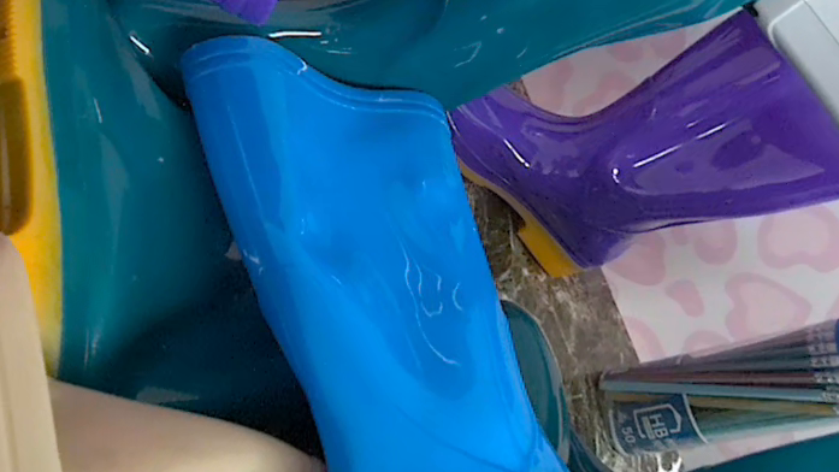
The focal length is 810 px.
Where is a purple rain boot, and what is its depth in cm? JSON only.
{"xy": [718, 142], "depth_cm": 50.3}
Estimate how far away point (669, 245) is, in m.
0.803
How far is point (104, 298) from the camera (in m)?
0.313
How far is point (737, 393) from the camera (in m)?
0.617
